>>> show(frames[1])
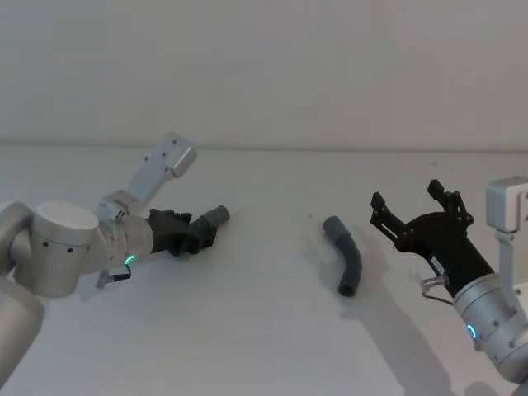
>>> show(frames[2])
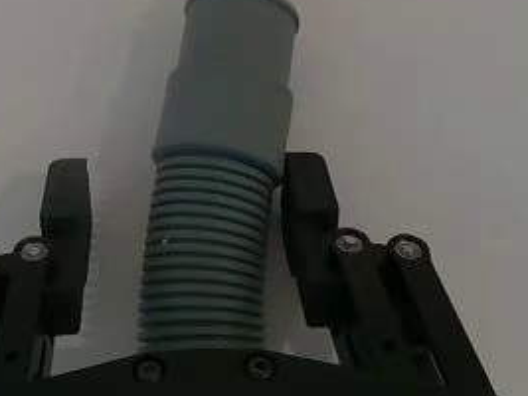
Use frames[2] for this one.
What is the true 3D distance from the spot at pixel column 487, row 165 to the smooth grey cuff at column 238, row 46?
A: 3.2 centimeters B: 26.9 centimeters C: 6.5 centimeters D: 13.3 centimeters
C
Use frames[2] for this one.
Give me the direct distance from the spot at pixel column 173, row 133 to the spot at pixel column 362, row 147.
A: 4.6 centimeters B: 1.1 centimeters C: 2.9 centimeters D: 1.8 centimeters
A
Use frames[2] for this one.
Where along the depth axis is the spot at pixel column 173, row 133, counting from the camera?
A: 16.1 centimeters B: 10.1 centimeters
A
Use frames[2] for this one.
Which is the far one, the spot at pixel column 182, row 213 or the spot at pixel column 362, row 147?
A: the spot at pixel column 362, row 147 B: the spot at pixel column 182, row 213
A
